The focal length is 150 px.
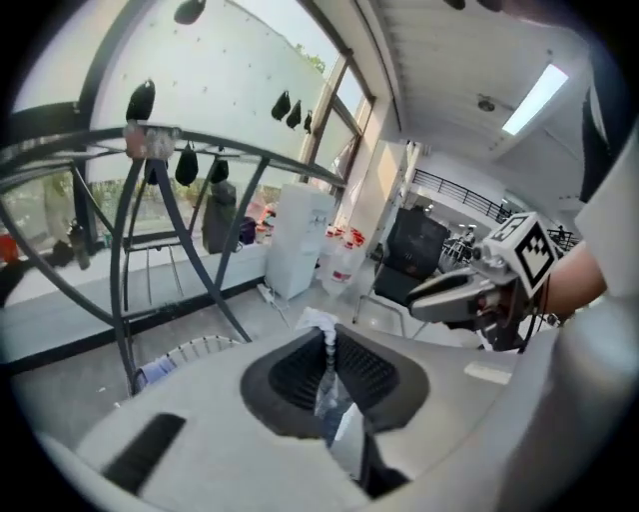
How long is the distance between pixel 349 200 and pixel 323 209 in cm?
132.8

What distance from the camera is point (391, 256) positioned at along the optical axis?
3.968 ft

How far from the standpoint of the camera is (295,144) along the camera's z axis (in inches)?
48.21

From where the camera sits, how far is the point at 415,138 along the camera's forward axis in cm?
237.8

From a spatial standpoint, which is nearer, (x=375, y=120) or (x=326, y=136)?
(x=326, y=136)

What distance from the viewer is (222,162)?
2.642 feet

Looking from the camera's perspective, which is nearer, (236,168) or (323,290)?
(236,168)

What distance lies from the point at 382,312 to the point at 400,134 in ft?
11.42

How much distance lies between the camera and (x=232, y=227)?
32.8 cm

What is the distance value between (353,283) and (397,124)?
2.99 metres

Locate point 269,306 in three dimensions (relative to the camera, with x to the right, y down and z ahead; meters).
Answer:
(-0.415, 0.398, 1.051)

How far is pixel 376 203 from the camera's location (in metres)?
1.97

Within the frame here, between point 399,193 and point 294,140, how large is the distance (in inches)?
82.40

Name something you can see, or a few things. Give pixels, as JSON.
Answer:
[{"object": "garment", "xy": [326, 376]}]

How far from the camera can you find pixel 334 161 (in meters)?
1.84

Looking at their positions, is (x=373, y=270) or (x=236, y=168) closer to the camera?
(x=236, y=168)

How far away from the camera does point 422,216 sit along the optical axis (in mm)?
1129

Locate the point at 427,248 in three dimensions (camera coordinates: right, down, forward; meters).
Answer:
(0.848, -0.039, 1.095)
